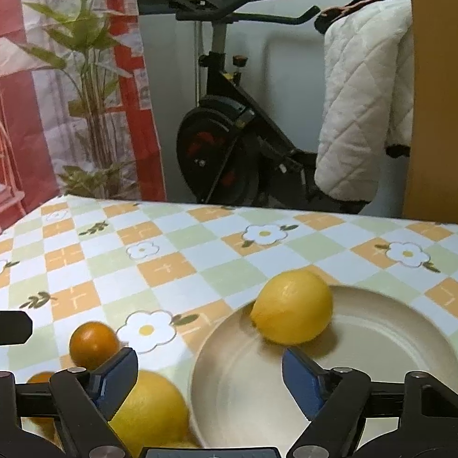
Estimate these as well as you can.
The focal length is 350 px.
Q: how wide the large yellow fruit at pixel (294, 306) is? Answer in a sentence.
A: A grasp on the large yellow fruit at pixel (294, 306) requires a jaw opening of about 2.4 inches.
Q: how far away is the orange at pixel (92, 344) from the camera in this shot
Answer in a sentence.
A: The orange at pixel (92, 344) is at a depth of 9.8 inches.
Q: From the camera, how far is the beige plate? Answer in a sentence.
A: The beige plate lies at roughly 9.0 inches from the camera.
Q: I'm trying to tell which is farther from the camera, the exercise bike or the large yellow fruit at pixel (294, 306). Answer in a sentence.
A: Of the pair the exercise bike and the large yellow fruit at pixel (294, 306), the one farther out is the exercise bike.
